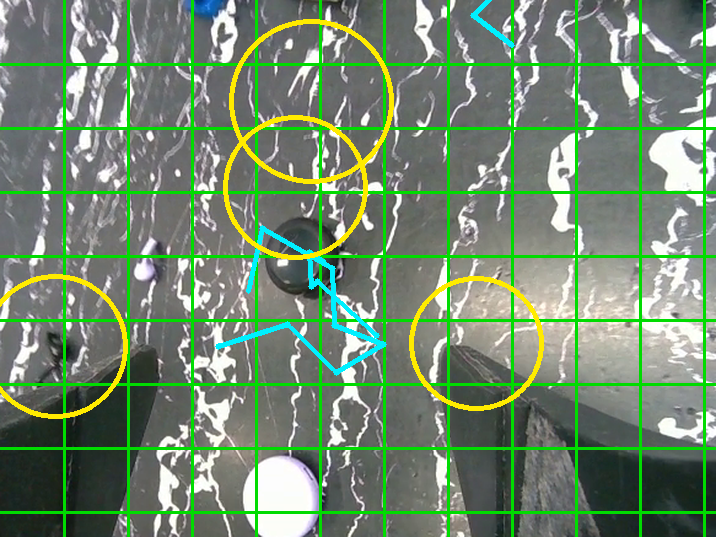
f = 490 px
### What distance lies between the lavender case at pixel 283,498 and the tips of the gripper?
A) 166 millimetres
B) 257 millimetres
A

